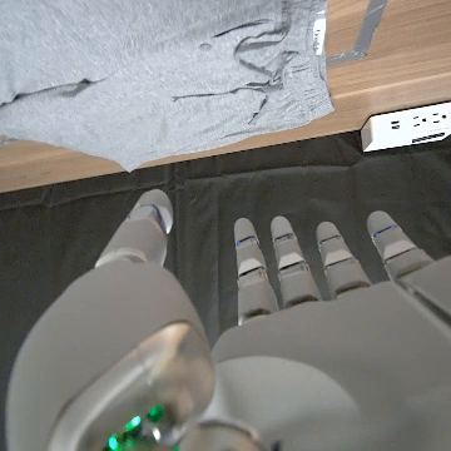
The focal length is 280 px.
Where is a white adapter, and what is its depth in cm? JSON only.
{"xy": [414, 125], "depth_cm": 50.3}
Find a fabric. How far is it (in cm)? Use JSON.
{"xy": [135, 82], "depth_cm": 34.2}
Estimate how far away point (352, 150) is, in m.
0.593
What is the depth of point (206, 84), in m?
0.359
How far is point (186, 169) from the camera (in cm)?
68.9
